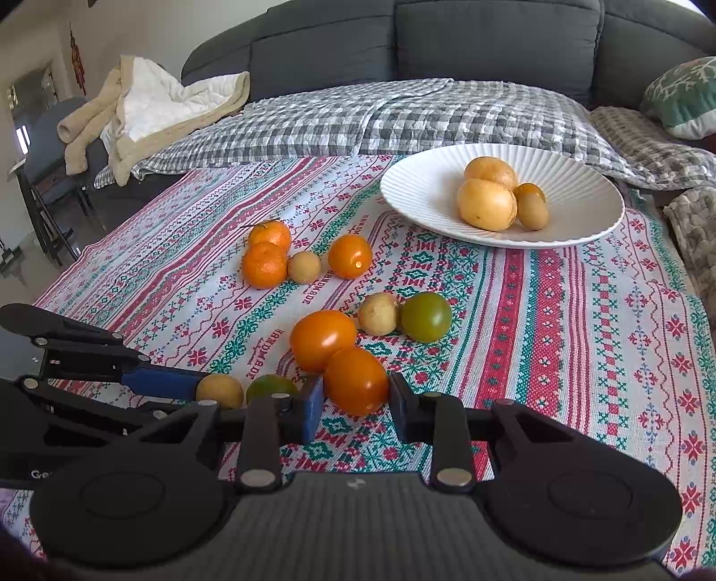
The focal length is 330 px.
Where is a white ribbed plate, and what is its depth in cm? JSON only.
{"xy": [585, 204], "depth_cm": 22.6}
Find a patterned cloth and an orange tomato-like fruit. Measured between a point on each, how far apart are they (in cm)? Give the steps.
Patterned cloth: pixel (595, 334), depth ≈ 16.4 cm
Orange tomato-like fruit: pixel (321, 334), depth ≈ 17.7 cm
Offset across the image ≈ 16.4 cm
Depth offset = 17.7 − 16.4 = 1.3 cm
Straight-line distance = √(offset across the image² + depth offset²) = √(16.4² + 1.3²) = 16.5 cm
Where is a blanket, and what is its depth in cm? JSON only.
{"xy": [147, 110], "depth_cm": 95.4}
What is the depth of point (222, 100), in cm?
102.4
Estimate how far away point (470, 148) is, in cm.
32.4
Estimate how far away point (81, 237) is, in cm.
179.8
